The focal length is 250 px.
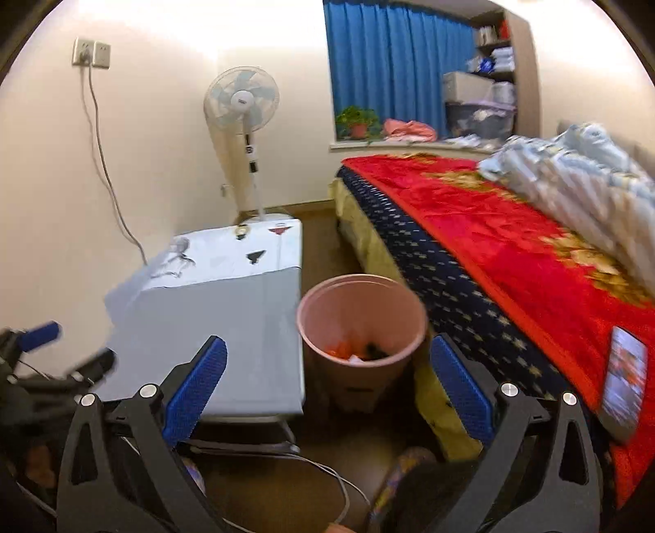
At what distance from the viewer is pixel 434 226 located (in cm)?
46.2

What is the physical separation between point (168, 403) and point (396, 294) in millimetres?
519

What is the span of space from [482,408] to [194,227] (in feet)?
3.88

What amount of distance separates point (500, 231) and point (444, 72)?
101.78 inches

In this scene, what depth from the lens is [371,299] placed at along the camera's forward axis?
0.58 metres

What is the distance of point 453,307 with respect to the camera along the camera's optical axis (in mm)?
351

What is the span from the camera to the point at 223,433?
528 mm

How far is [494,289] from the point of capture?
0.29m

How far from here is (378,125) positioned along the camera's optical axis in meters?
1.93

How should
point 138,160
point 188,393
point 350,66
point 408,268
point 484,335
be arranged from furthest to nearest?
point 350,66, point 138,160, point 408,268, point 484,335, point 188,393

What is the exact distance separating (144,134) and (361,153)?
1488mm

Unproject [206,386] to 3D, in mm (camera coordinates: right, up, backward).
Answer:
(-50, -48, -87)

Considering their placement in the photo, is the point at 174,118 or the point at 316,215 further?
the point at 316,215

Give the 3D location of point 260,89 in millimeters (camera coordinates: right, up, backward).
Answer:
(-382, 1029, -1135)

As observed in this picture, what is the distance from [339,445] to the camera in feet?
1.64

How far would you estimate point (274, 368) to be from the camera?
1.181 ft

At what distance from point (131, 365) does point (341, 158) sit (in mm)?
1768

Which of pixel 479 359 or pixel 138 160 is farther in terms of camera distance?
pixel 138 160

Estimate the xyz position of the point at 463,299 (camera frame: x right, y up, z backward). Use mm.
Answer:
(198, -43, -328)

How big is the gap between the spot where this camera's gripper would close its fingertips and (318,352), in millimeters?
282

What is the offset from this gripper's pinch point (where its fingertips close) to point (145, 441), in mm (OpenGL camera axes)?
(-50, -10, 87)

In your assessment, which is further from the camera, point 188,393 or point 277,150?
point 277,150

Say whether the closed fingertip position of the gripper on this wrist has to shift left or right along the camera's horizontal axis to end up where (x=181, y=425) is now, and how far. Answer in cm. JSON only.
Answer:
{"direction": "left", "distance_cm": 5.1}

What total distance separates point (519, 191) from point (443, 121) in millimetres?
2065

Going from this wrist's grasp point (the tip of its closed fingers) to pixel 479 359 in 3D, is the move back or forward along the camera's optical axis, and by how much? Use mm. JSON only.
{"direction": "forward", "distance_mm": 158}

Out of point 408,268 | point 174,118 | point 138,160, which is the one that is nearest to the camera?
point 408,268

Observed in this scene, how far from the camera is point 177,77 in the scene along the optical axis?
73.4 centimetres
